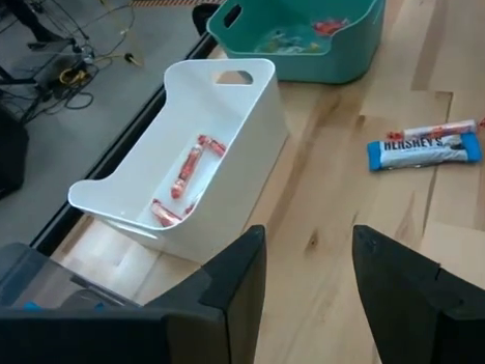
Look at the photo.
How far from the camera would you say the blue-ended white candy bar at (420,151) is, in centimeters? 29.6 centimeters
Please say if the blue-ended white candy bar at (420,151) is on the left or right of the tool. right
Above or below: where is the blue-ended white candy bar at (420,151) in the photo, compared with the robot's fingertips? above
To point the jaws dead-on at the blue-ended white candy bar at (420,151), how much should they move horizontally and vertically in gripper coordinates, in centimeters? 11.3 centimeters to the right, 2.2 centimeters down
